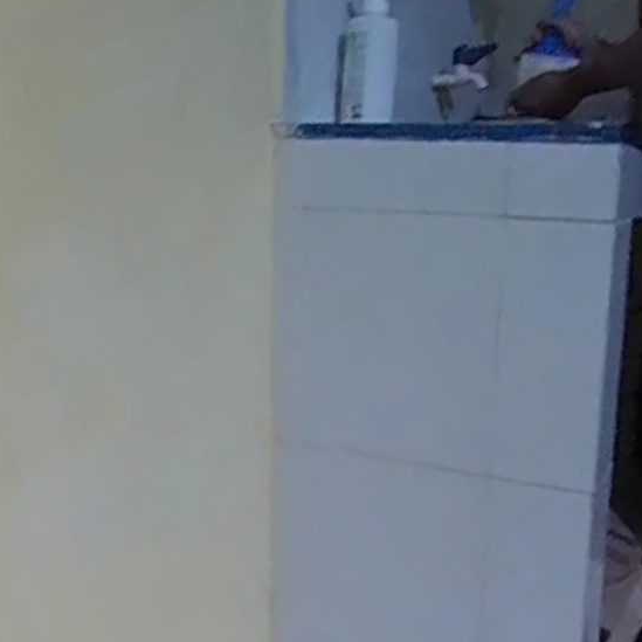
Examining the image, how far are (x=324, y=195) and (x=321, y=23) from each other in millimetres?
222

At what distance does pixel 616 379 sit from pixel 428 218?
11.93 inches

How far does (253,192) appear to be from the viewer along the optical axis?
1036mm

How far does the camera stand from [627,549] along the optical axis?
118.2 cm

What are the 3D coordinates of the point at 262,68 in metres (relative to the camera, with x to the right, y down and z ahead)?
(-0.067, -0.292, 1.009)

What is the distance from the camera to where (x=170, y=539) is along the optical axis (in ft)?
3.358

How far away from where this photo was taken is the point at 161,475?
1.037 metres

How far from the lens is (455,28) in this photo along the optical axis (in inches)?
56.33

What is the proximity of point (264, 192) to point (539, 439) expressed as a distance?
449 millimetres

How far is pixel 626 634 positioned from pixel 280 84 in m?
0.858

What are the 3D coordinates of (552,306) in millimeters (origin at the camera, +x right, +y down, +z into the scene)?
(264, -16, 972)

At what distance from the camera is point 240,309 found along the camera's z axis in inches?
41.72

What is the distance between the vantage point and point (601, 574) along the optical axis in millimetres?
1109

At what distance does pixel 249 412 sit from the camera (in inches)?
42.41

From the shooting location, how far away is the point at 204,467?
1.054 m

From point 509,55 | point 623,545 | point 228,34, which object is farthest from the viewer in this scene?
point 509,55

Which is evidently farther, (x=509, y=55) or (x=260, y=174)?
(x=509, y=55)

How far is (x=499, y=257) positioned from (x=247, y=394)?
35.2 centimetres

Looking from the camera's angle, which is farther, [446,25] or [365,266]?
[446,25]

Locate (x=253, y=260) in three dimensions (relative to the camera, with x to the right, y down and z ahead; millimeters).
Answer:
(-82, -73, 1046)

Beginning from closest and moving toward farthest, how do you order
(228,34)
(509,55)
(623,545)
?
1. (228,34)
2. (623,545)
3. (509,55)

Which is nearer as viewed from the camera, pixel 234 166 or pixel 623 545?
pixel 234 166

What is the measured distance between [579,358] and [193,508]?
0.491m
